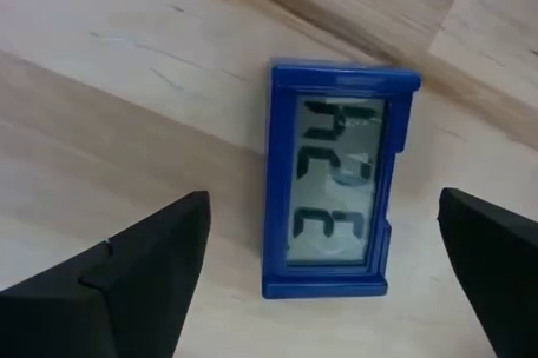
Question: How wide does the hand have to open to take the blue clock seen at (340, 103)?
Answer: Looks like 32 mm.

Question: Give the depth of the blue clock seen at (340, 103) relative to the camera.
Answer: I'd say 94 mm.

